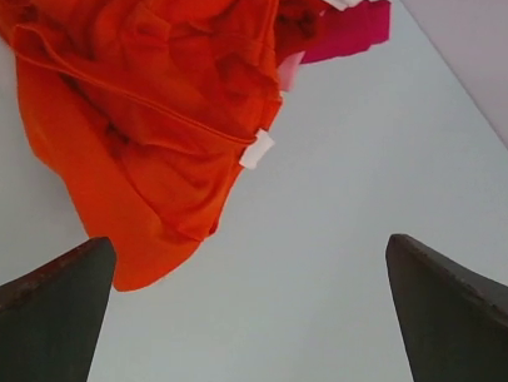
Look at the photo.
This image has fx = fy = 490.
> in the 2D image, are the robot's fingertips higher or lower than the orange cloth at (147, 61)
The robot's fingertips are lower in the 2D image.
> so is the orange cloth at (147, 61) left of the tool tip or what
Yes.
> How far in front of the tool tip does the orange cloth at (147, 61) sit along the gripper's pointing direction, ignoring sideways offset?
The orange cloth at (147, 61): 5.5 inches.
